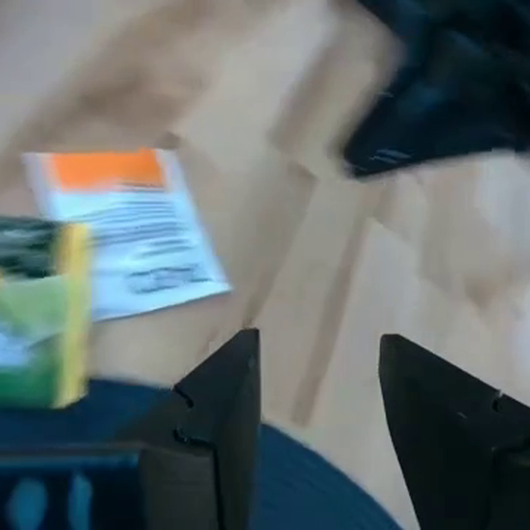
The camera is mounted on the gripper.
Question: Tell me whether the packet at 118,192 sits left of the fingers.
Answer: yes

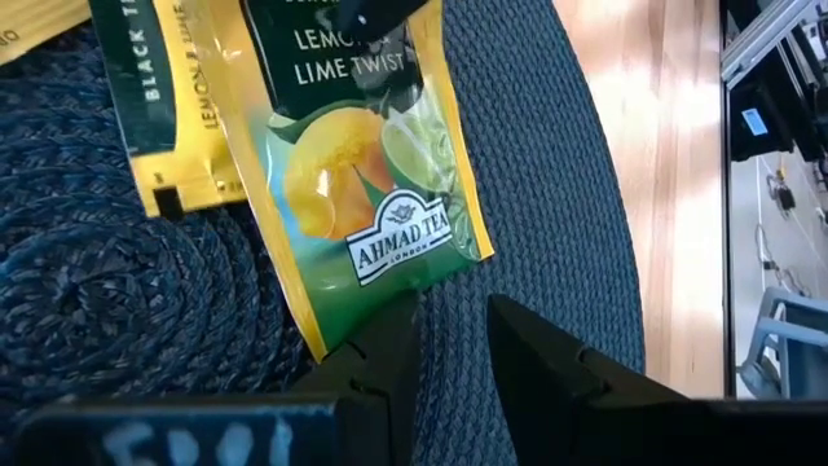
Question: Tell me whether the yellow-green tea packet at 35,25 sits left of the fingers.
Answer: yes

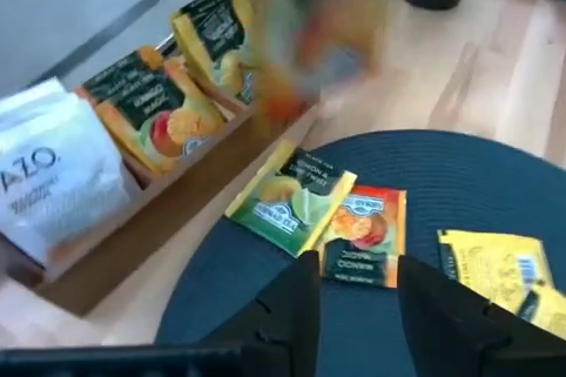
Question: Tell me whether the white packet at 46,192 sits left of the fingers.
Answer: yes

